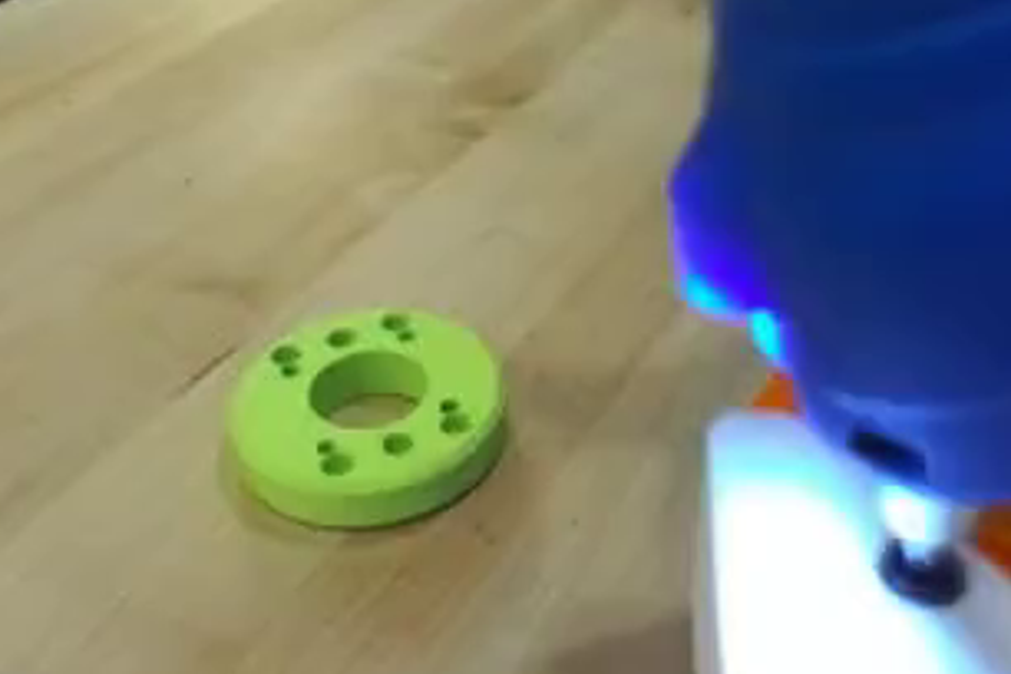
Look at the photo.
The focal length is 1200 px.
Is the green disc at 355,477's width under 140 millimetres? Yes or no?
Yes.

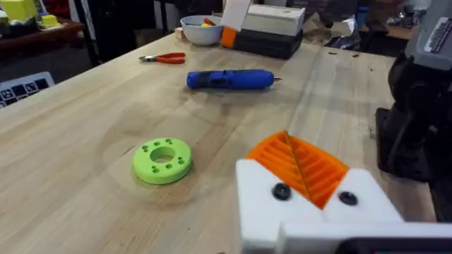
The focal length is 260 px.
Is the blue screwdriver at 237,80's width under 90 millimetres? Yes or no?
Yes.

